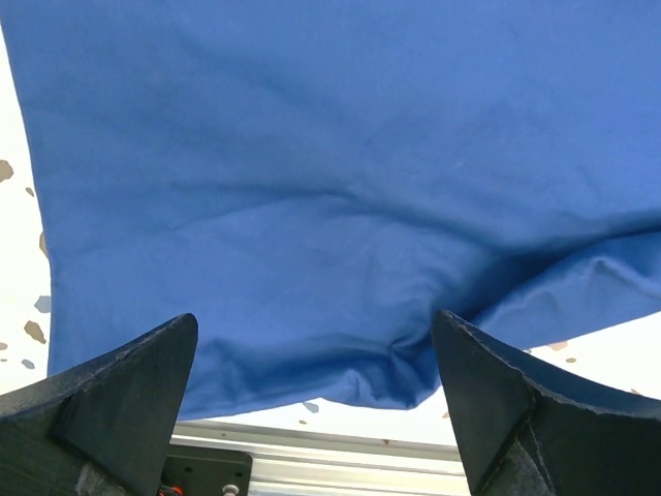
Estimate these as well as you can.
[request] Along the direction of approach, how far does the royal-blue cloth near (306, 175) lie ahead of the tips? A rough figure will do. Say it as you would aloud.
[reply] One hundred three millimetres
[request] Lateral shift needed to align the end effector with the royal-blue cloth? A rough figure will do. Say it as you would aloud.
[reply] Left nine millimetres
